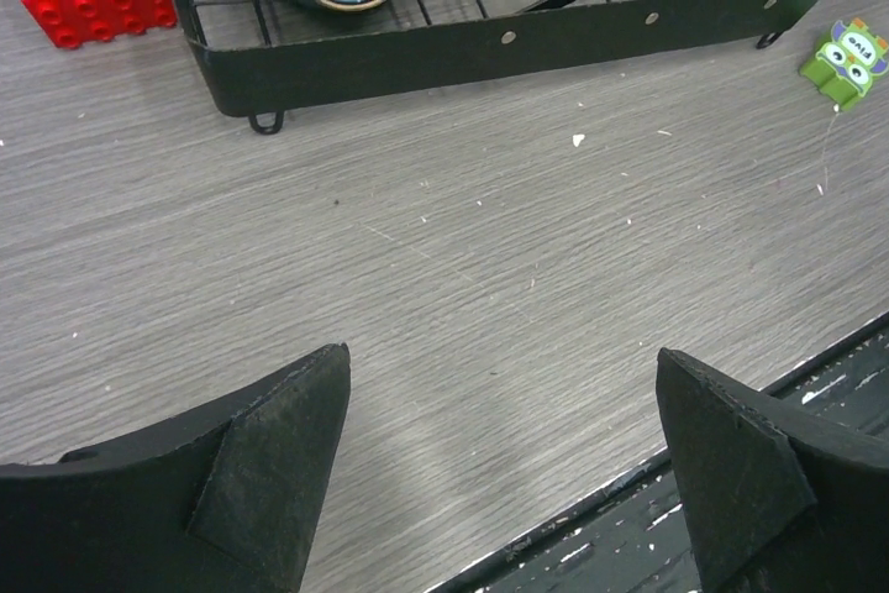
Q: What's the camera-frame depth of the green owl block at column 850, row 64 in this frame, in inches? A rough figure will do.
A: about 16 inches
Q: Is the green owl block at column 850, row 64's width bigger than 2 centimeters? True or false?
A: true
